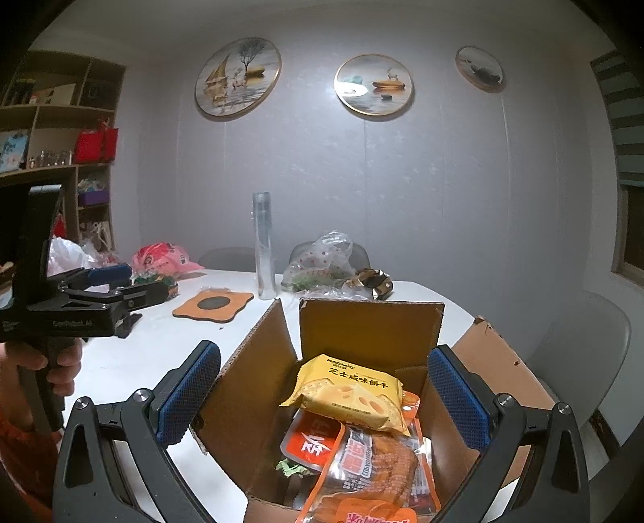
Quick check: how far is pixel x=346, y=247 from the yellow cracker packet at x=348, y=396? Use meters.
about 0.540 m
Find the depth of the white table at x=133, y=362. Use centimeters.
about 35.8 cm
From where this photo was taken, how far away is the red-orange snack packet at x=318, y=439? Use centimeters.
about 16.5 cm
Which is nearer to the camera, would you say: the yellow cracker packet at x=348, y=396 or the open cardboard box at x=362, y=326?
the yellow cracker packet
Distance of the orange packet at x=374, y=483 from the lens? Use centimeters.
about 10.7 cm
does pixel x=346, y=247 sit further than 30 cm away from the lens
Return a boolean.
true
